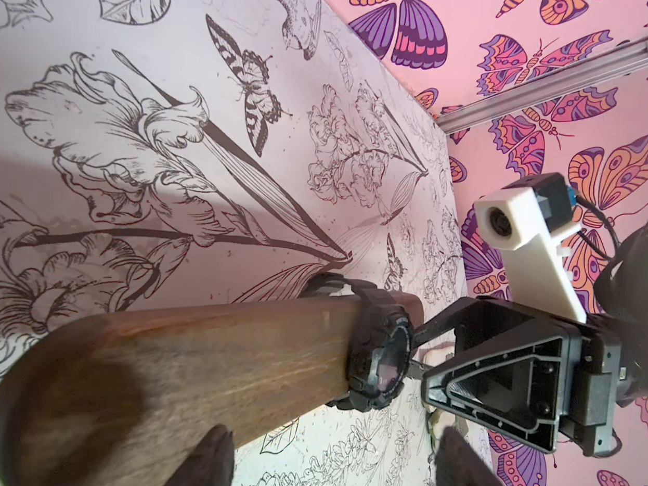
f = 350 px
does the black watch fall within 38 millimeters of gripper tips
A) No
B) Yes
A

